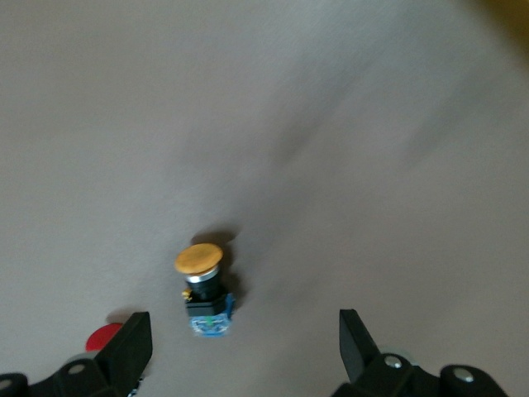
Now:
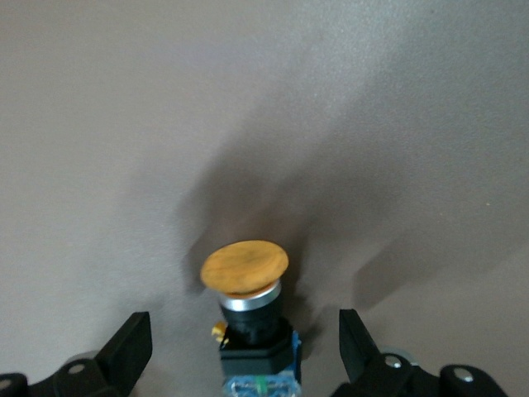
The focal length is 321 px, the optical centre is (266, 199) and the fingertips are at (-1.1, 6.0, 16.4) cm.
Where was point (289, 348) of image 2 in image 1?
[224, 301]
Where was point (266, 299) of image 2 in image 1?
[210, 275]
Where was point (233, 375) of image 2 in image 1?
[194, 316]
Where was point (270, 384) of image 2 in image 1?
[214, 320]
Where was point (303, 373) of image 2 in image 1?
[233, 315]
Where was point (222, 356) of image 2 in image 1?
[187, 306]
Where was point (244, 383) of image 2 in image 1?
[200, 320]
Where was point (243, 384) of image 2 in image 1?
[199, 321]
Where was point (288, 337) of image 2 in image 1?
[224, 296]
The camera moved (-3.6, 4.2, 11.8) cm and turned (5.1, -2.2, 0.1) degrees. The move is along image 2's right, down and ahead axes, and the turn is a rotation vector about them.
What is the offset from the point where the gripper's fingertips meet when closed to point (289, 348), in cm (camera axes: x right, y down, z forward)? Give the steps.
In image 1: (224, 301)
Lens distortion: small
Corrected for the turn = (224, 301) rotated by (-5.1, 2.2, -0.1) degrees = (236, 333)
Disparity in x = 236 - 289 = -53 px
Pixels from centre = 236 - 266 = -30 px
Depth = (focal length · move right - pixels from centre · move ahead) / disparity = (321 · (-3.6) - (-30) · 11.8) / (-53) = (-1155.6 - (-354)) / (-53) = -801.6 / (-53) = 15.1 cm
Right of the camera = (x - centre x) · depth / focal length = (289 - 266) · 15.1 / 321 = 1.1 cm
Down from the camera = (y - centre y) · depth / focal length = (348 - 199) · 15.1 / 321 = 7.0 cm
From the fingertips = (right, down, depth) - fingertips = (1.1, 7.0, 15.1) - (-1.1, 6.0, 16.4) = (2.2, 1.0, -1.3) cm
Would closing now pinch that exact spot? maybe
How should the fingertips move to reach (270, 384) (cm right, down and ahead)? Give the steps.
In image 1: (214, 320)
Lens distortion: small
Corrected for the turn = (214, 320) rotated by (-5.1, 2.2, -0.1) degrees = (225, 353)
Disparity in x = 225 - 270 = -45 px
Pixels from centre = 225 - 266 = -41 px
Depth = (focal length · move right - pixels from centre · move ahead) / disparity = (321 · (-3.6) - (-41) · 11.8) / (-45) = (-1155.6 - (-483.8)) / (-45) = -671.8 / (-45) = 14.9 cm
Right of the camera = (x - centre x) · depth / focal length = (270 - 266) · 14.9 / 321 = 0.2 cm
Down from the camera = (y - centre y) · depth / focal length = (384 - 199) · 14.9 / 321 = 8.6 cm
From the fingertips = (right, down, depth) - fingertips = (0.2, 8.6, 14.9) - (-1.1, 6.0, 16.4) = (1.3, 2.6, -1.5) cm
Would closing now pinch that exact spot? no
